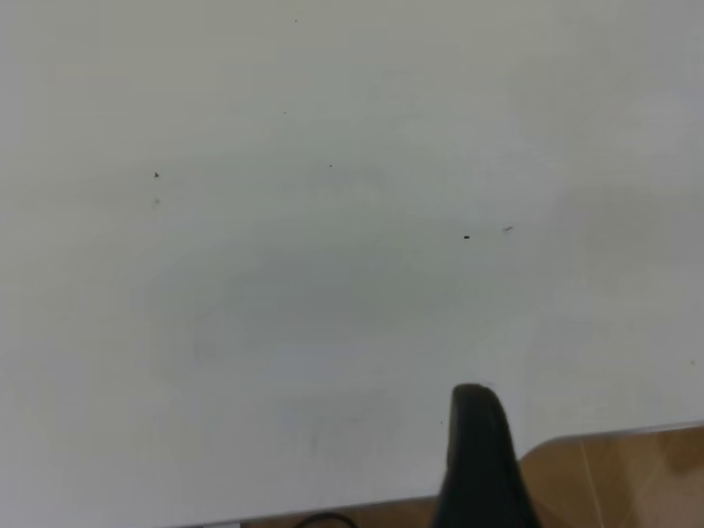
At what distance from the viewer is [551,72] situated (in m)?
0.509

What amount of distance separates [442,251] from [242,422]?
0.164 metres

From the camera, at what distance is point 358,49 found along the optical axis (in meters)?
0.518

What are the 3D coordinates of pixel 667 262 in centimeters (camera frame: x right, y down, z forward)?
(20.1, -0.1, 45.0)

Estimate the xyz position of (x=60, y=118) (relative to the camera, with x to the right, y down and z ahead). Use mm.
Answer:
(-202, -101, 497)

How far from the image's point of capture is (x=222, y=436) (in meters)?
0.409

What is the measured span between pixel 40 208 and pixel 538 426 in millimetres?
344

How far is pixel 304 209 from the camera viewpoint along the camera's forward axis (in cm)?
46.7

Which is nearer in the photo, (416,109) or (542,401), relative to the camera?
(542,401)

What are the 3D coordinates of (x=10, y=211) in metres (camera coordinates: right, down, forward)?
(-0.223, -0.034, 0.468)

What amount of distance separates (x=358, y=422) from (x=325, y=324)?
0.064 meters

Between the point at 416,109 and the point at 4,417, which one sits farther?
the point at 416,109

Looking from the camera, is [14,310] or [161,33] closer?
[14,310]

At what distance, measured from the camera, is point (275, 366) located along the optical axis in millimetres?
425

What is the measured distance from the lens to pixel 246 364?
1.396ft

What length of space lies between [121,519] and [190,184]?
0.700 ft

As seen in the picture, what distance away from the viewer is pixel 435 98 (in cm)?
50.1

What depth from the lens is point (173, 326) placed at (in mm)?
435

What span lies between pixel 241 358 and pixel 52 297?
12.6 cm

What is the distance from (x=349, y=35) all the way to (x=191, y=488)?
0.334 metres

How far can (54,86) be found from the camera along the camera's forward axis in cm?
50.7
